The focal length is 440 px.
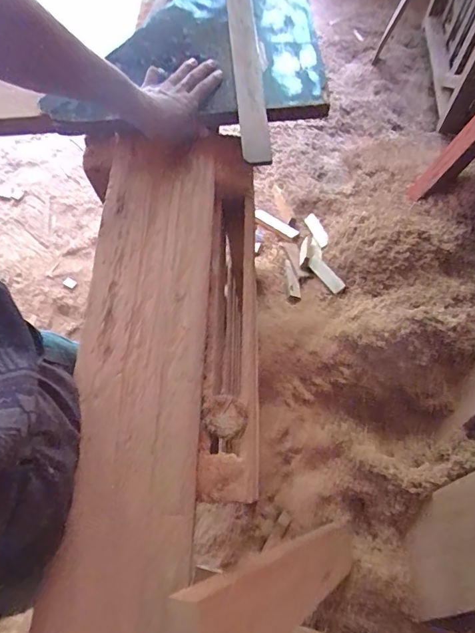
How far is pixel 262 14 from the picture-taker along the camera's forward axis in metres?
0.698

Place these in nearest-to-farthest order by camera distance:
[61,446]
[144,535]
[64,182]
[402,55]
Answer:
[61,446] → [144,535] → [402,55] → [64,182]

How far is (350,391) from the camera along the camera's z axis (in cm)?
103.2

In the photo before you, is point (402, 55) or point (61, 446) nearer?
point (61, 446)

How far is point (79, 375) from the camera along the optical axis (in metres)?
0.537

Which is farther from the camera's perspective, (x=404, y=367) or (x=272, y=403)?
(x=272, y=403)

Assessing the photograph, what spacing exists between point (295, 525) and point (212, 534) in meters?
0.210

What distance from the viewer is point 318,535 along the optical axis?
802 mm

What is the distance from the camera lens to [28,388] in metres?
0.336

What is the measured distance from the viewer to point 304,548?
28.58 inches

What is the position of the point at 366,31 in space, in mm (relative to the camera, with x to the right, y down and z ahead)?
(401, -884, 1365)

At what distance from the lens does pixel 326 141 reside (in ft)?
4.665

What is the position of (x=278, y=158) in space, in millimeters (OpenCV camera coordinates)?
(130, -505, 1399)

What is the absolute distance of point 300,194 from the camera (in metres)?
1.289

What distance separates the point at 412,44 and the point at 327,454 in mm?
1138

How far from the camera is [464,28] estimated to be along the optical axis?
962 mm

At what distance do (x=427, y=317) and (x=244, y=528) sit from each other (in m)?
0.643

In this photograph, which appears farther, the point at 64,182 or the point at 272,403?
the point at 64,182

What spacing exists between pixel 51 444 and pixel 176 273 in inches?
10.52

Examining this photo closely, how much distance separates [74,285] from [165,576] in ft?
3.501

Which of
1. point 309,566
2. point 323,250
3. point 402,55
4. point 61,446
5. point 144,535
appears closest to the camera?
point 61,446

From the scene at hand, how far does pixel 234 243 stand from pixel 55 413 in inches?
15.45

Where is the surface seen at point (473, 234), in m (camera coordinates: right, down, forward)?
(0.541, -0.188, 1.005)
